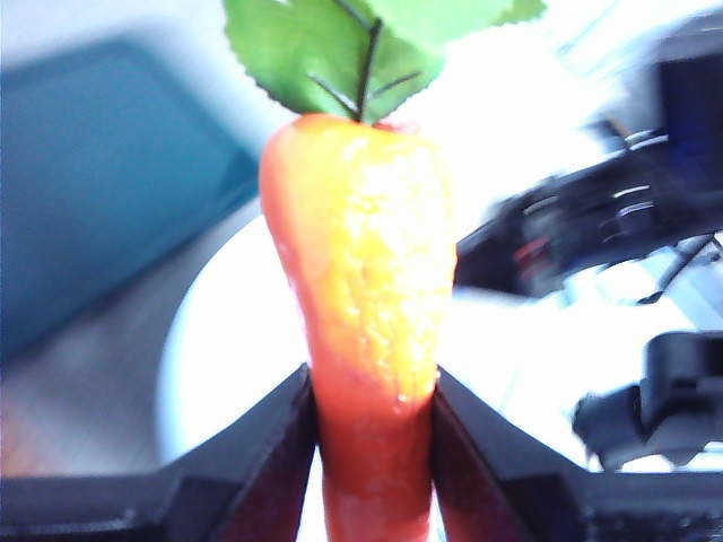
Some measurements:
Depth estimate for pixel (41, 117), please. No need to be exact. Pixel (41, 117) appears at a camera distance of 330 millimetres.
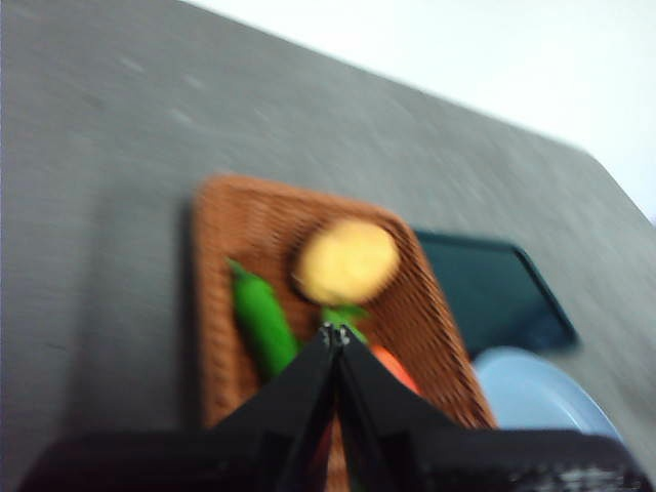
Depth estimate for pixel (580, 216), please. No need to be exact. Pixel (580, 216) appears at a camera distance of 826 millimetres.
